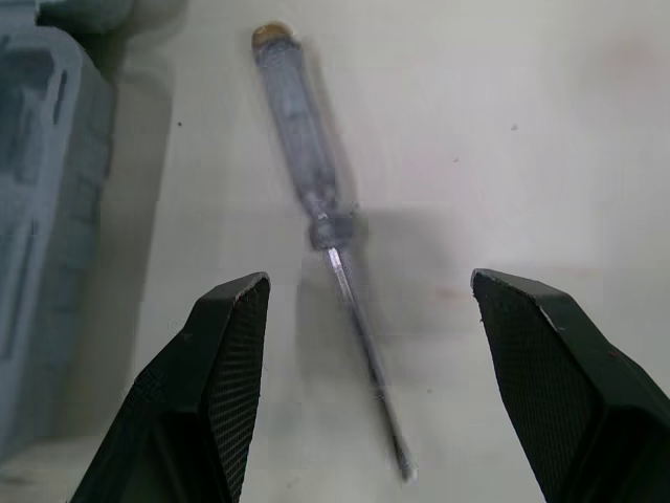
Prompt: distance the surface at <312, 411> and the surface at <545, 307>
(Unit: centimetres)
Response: 6.6 centimetres

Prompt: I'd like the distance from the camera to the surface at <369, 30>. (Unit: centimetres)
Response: 12.8 centimetres

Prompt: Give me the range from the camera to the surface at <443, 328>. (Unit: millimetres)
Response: 109 millimetres

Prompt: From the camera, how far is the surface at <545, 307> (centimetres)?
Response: 7.2 centimetres

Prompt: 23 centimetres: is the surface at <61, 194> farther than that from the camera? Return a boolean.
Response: false

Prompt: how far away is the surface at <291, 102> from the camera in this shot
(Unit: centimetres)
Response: 12.5 centimetres

